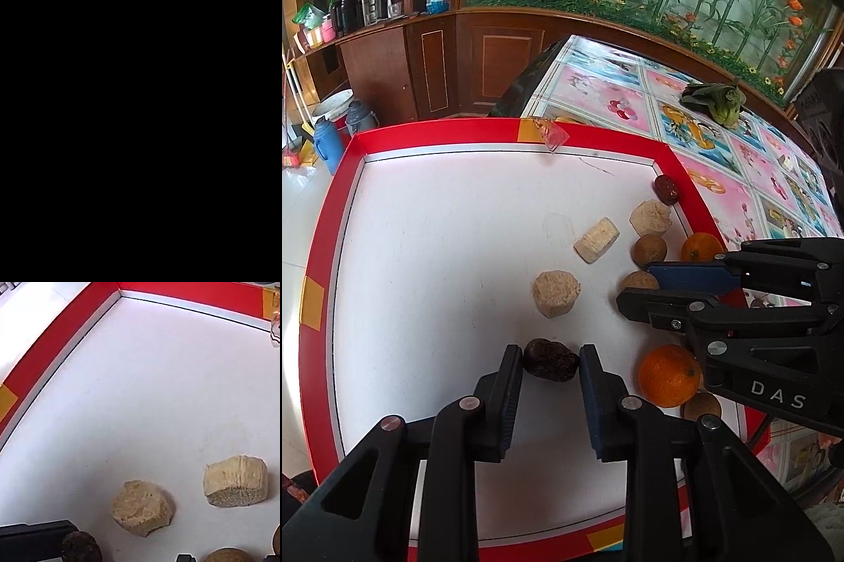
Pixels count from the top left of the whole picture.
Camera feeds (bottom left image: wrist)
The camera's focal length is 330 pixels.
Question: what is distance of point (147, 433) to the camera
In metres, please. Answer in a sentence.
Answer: Point (147, 433) has a depth from the camera of 0.174 metres.

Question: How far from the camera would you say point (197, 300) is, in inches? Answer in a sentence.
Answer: Point (197, 300) has a depth from the camera of 8.0 inches.

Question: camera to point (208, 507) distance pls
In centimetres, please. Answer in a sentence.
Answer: The z-distance from the camera to point (208, 507) is 13.9 centimetres.

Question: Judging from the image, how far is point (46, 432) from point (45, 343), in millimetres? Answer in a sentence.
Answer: The estimated distance from point (45, 343) to point (46, 432) is 64 millimetres.

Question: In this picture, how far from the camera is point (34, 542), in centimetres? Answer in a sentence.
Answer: The depth of point (34, 542) is 13.7 centimetres.

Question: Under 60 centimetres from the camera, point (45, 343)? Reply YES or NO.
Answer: YES

